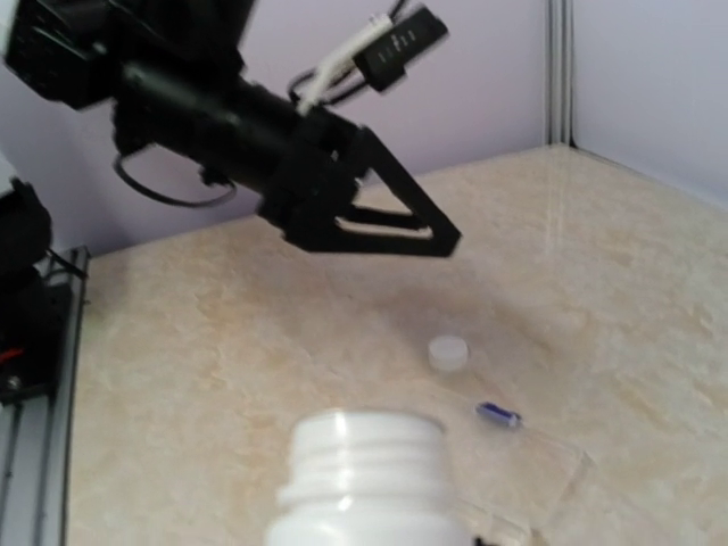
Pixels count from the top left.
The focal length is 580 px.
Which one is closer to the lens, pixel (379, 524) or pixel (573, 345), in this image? pixel (379, 524)
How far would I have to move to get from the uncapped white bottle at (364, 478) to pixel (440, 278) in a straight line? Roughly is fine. 47 cm
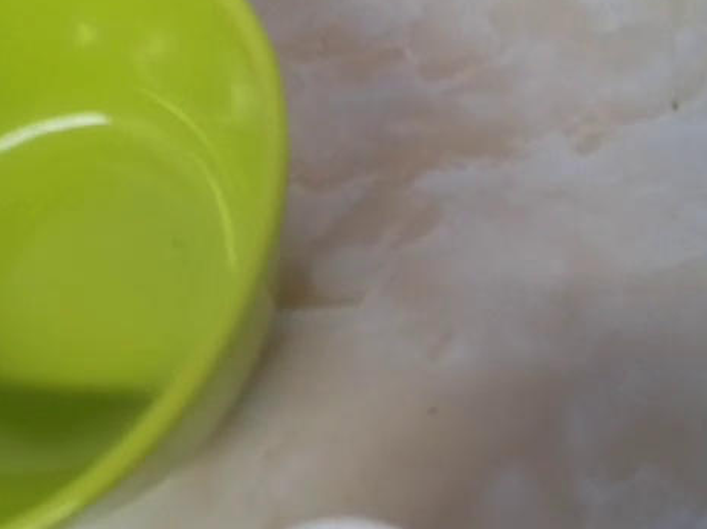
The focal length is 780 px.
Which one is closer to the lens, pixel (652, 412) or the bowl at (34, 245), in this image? pixel (652, 412)
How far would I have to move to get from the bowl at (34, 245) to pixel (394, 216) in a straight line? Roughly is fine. 7 cm
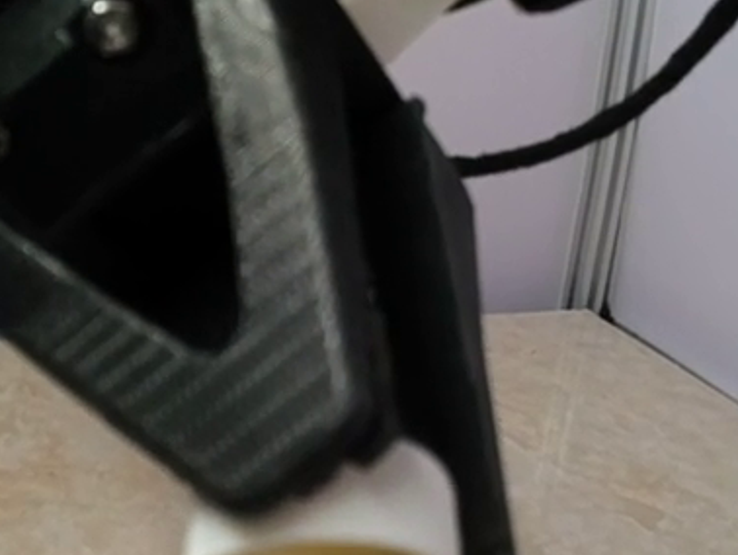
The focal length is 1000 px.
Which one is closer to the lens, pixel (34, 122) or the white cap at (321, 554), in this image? the white cap at (321, 554)
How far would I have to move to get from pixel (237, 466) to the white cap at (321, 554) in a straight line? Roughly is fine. 1 cm
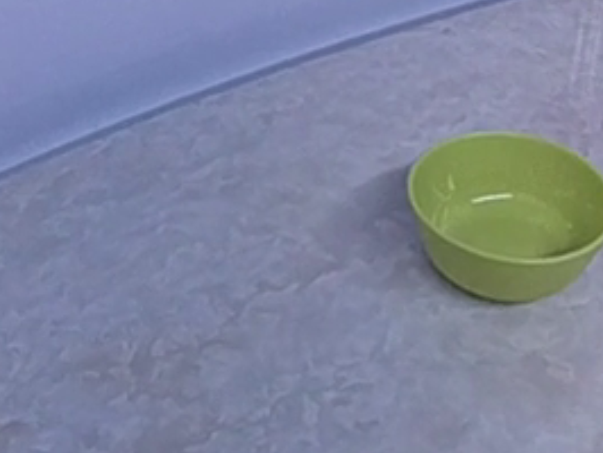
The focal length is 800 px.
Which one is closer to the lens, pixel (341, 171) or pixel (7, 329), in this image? pixel (7, 329)
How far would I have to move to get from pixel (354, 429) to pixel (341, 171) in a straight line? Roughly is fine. 20 cm
